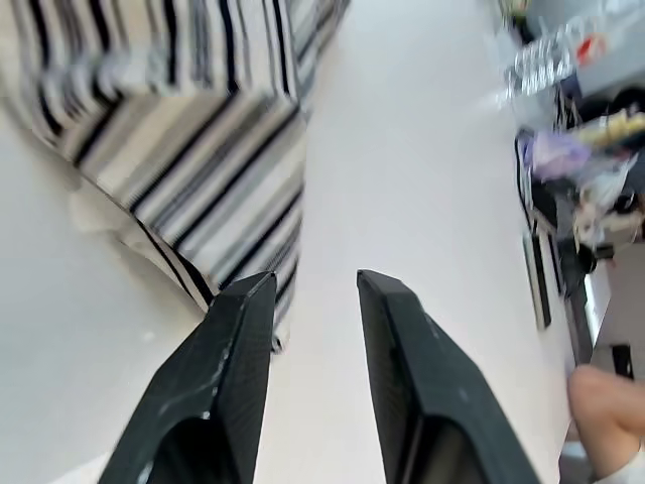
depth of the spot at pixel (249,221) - 14.0 cm
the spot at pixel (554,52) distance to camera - 53.8 cm
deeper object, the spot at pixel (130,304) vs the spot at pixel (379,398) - The spot at pixel (130,304)
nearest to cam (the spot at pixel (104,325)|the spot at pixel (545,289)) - The spot at pixel (104,325)
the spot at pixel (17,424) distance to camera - 8.9 cm
